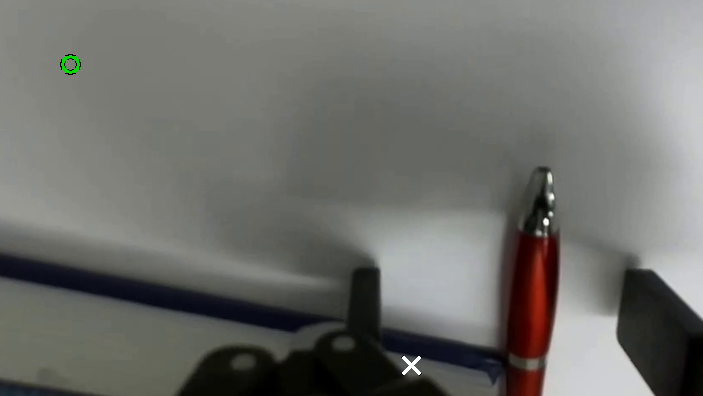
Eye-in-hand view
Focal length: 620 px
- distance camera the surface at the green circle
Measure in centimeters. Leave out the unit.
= 14.1
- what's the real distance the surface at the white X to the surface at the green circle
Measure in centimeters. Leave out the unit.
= 11.2
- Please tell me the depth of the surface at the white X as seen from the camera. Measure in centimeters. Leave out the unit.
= 16.8
